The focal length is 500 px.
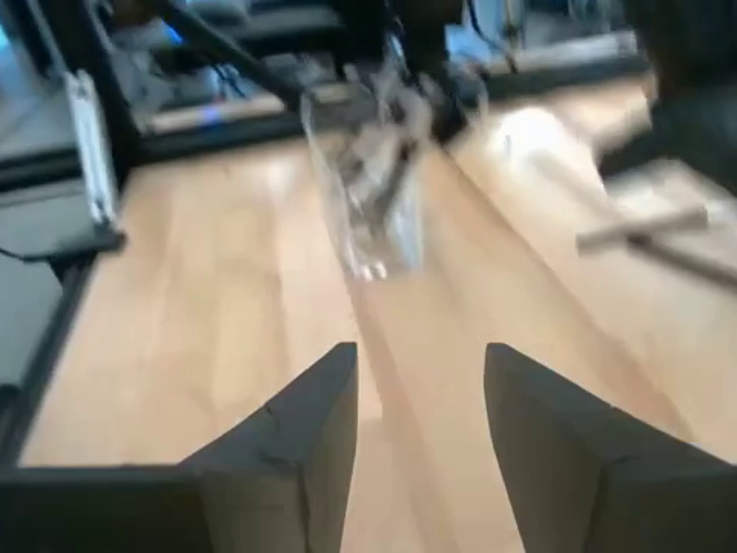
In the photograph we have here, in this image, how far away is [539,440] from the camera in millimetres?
78

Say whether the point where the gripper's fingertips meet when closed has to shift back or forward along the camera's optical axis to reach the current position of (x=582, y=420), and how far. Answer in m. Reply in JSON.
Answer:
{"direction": "back", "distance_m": 0.038}

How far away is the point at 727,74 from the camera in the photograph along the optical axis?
219mm

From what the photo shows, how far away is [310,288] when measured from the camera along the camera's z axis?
369 mm

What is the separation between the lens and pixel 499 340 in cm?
30.4

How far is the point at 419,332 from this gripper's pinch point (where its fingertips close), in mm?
211

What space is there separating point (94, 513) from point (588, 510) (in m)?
0.058

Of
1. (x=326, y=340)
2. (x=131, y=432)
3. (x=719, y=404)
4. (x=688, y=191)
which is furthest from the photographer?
(x=688, y=191)

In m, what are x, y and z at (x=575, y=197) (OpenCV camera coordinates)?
(0.178, -0.068, 0.426)

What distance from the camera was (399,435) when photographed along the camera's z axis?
0.260 metres

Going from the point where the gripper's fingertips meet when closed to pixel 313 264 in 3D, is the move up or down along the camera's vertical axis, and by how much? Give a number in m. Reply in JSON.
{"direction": "up", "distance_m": 0.028}

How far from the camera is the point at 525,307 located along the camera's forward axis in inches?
12.80

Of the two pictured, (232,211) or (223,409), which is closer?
(223,409)

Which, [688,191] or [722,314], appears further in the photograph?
[688,191]

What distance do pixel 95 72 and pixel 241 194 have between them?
19.9cm

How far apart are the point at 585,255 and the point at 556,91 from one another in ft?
1.186

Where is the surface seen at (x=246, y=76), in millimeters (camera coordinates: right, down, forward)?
(-134, -221, 552)

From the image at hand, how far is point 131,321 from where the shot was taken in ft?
1.189

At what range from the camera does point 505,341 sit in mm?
303

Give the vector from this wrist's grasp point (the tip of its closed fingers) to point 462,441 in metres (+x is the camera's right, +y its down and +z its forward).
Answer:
(0.035, 0.065, 0.143)

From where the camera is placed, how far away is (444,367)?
292 millimetres

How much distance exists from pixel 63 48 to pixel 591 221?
524 millimetres

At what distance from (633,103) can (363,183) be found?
40.7 cm

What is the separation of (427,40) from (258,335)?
0.389m

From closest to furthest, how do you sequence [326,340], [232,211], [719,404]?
[719,404], [326,340], [232,211]

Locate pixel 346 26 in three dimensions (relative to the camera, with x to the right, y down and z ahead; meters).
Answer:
(-0.039, -0.437, 0.875)

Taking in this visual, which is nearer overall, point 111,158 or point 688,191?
point 688,191
